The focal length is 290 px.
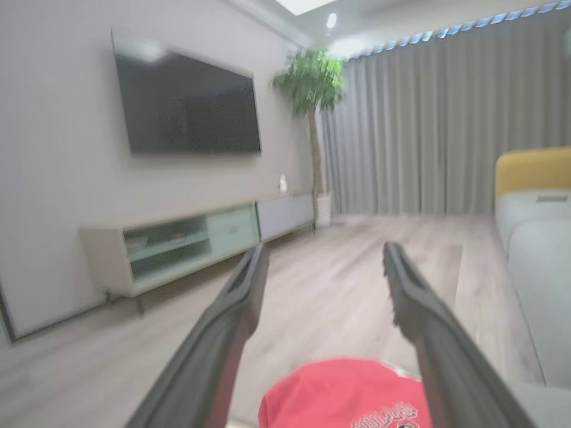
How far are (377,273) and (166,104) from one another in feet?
5.957

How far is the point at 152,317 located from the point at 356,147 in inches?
127.01

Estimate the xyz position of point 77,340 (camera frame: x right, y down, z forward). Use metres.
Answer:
(-1.019, 0.621, 1.492)

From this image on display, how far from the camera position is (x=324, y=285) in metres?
1.736

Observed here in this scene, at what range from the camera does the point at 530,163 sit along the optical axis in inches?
86.19

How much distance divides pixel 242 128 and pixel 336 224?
63.38 inches

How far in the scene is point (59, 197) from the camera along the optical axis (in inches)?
67.25

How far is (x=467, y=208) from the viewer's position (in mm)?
3294

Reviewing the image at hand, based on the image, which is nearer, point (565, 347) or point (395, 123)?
point (565, 347)

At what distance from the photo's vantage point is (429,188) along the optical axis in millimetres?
3500

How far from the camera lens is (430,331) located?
0.214 feet

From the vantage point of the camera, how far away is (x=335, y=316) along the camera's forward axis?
1348 mm

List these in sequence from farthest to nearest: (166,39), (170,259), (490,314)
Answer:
(166,39) → (170,259) → (490,314)

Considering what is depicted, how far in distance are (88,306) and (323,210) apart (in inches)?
95.49

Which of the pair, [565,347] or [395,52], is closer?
[565,347]

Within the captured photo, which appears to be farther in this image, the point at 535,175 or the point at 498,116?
the point at 498,116

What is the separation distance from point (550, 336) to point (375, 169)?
11.263 ft

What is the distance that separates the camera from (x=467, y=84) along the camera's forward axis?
3079mm

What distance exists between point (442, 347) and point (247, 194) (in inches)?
112.64

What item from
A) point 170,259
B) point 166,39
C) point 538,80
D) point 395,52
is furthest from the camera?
point 395,52

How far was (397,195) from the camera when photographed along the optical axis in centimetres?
374.3

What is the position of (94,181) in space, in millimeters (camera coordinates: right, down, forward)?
(-1118, -193, 1848)

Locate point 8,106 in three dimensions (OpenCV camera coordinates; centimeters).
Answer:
(-135.3, -52.8, 153.9)
